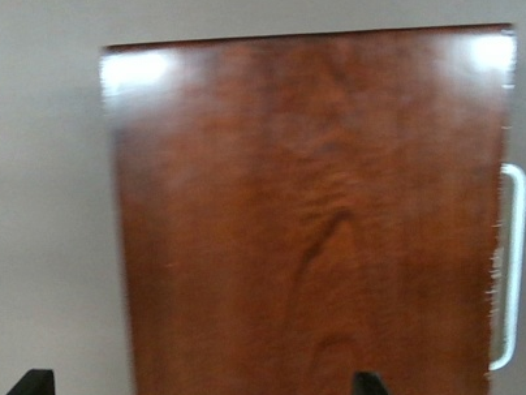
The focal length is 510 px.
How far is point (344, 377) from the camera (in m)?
0.354
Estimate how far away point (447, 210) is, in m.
0.322
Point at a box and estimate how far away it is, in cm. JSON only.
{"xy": [307, 266], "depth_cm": 34.1}
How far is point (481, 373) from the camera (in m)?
0.339
